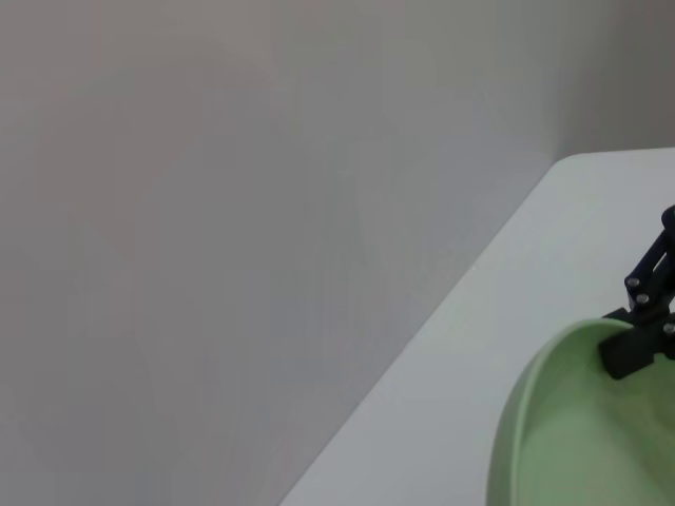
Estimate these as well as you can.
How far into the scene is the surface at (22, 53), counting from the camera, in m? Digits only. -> 0.386
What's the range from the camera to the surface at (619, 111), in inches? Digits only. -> 35.4
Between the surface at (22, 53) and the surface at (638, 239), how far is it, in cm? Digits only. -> 57.7
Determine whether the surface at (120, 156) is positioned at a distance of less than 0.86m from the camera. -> Yes
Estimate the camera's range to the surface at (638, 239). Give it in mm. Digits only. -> 661
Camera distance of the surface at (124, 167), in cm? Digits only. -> 43.9
